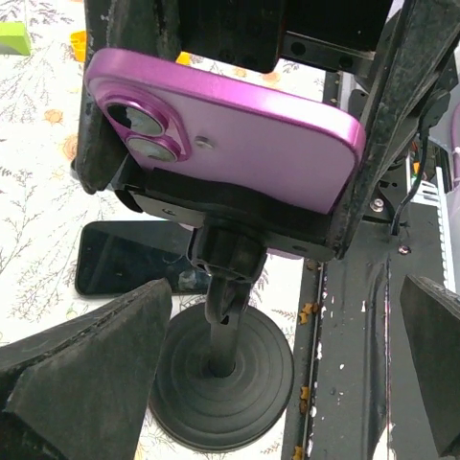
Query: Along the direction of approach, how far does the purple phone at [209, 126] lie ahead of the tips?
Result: 5 millimeters.
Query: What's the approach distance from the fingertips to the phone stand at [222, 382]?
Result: 32 millimeters.
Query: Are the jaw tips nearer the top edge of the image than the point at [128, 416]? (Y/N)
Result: Y.
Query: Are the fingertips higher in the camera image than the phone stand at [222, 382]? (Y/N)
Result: Y.
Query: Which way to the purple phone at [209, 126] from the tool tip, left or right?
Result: Left.
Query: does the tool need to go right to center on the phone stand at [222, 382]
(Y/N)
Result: N.
